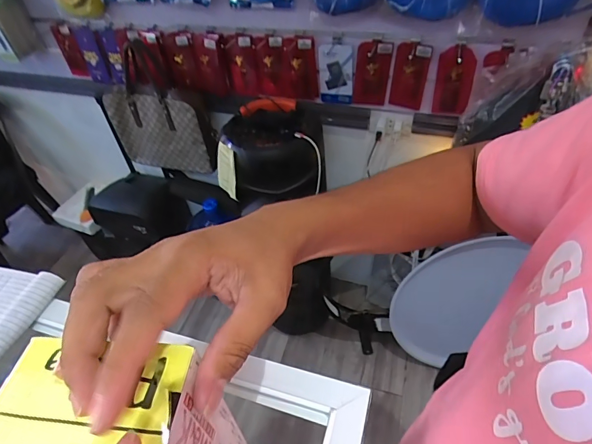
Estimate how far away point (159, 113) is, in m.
1.097
